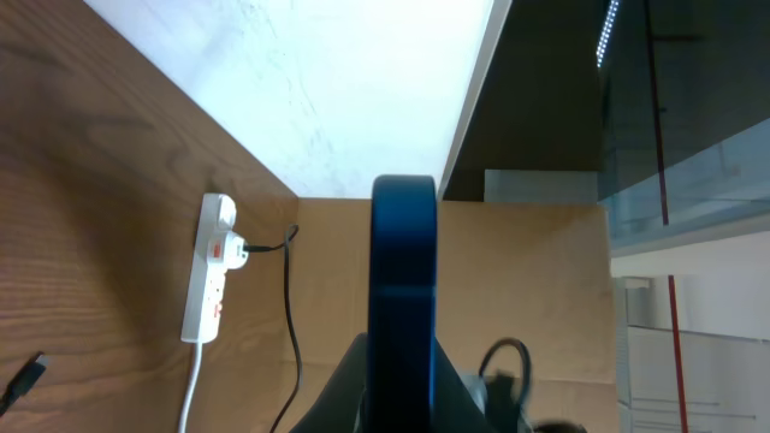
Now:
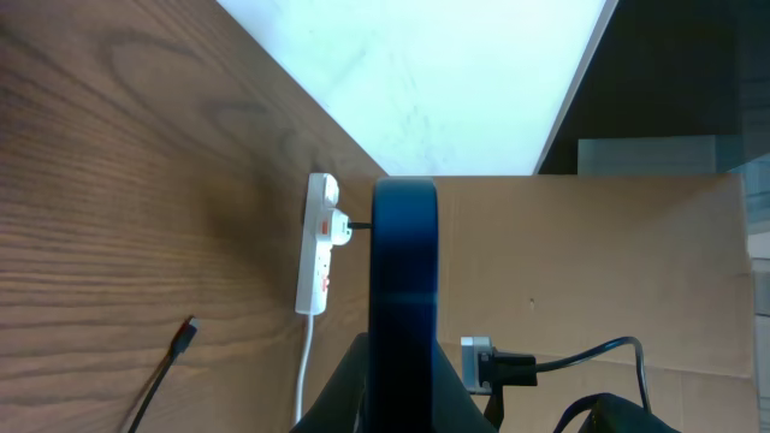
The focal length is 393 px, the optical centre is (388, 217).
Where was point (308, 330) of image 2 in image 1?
[196, 360]
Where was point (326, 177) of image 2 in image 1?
[222, 198]
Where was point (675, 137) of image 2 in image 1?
[556, 171]
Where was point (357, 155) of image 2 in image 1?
[262, 176]
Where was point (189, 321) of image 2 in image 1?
[36, 359]
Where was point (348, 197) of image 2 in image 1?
[248, 219]
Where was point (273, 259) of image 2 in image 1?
[155, 284]
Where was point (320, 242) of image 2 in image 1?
[212, 266]
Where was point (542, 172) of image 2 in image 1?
[446, 198]
